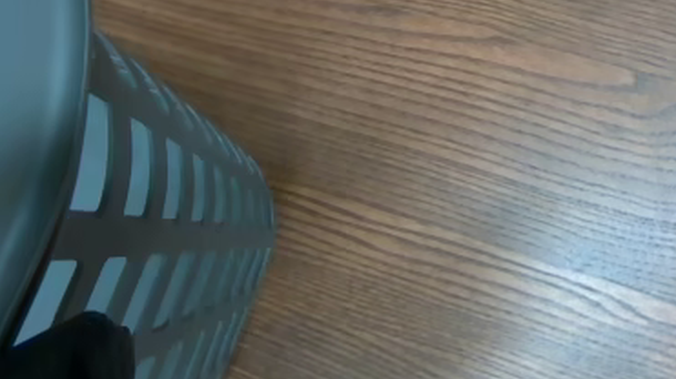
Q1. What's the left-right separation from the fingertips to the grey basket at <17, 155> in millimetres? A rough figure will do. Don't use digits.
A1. left by fifty-one millimetres

